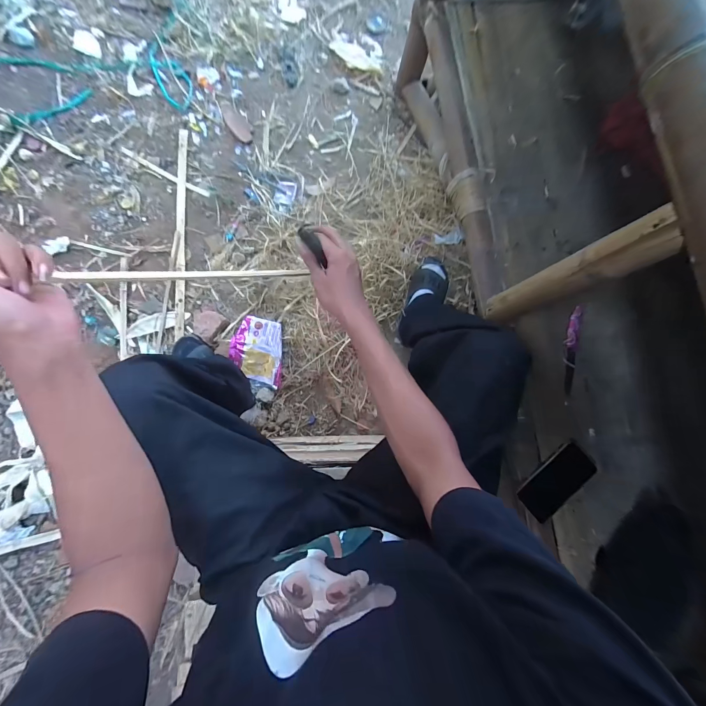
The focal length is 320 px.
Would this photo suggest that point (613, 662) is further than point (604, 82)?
No

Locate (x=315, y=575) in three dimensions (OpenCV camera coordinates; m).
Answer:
(-0.036, 0.218, 0.311)

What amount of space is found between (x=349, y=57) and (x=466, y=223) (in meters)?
0.75

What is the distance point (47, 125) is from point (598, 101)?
1.46 metres

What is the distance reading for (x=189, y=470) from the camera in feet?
1.32

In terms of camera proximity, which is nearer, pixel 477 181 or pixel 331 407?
pixel 477 181

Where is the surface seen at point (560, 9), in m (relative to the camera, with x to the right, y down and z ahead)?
(0.488, -0.809, 0.750)

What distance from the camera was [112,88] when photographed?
947 mm

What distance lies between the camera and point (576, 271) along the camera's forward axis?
0.45 metres

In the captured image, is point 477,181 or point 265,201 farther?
point 265,201

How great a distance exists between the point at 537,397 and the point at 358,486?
434mm

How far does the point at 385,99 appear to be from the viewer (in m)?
1.01

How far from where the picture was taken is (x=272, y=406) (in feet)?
2.88

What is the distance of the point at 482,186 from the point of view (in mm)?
724

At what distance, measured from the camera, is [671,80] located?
1.027ft

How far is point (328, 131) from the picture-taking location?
1.00 meters

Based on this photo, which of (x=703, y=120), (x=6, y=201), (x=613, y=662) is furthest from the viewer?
(x=6, y=201)

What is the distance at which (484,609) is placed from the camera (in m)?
0.21

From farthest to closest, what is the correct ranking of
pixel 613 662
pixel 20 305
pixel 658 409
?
pixel 658 409, pixel 20 305, pixel 613 662

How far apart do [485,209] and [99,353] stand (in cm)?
105.7

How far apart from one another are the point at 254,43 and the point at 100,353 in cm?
105.3

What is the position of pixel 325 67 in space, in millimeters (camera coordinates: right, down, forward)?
(-88, -908, 1012)

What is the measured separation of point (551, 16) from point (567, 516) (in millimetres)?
1115
